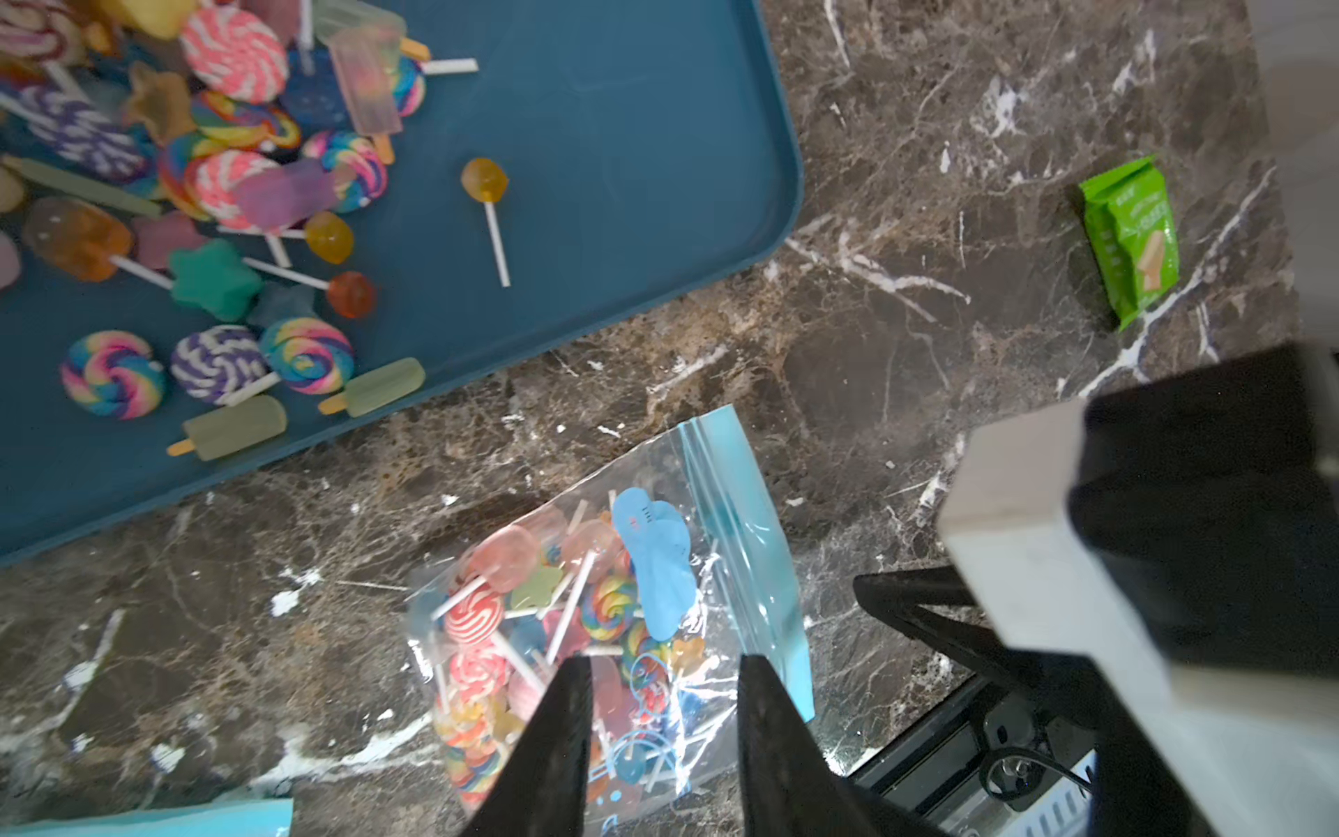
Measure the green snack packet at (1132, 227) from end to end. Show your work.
True size ~ 7.4 cm
Endpoints: (1113, 169), (1156, 300)
Apparent size = sqrt((1156 - 1113)**2 + (300 - 169)**2) = 138 px
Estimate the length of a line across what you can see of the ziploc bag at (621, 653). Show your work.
True size ~ 13.5 cm
Endpoints: (545, 504), (690, 788)
Apparent size = sqrt((690 - 545)**2 + (788 - 504)**2) = 319 px
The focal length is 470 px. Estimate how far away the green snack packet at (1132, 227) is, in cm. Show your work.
Distance = focal length * true size / apparent size = 470 * 7.4 / 138 = 25.2 cm
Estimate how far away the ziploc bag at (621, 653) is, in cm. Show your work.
Distance = focal length * true size / apparent size = 470 * 13.5 / 319 = 19.9 cm
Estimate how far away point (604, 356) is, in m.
0.20
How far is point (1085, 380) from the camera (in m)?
0.28
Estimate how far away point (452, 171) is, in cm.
17.5
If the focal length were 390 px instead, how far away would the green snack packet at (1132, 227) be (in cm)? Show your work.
Distance = focal length * true size / apparent size = 390 * 7.4 / 138 = 20.9 cm
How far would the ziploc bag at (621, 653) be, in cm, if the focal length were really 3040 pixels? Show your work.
Distance = focal length * true size / apparent size = 3040 * 13.5 / 319 = 128.7 cm
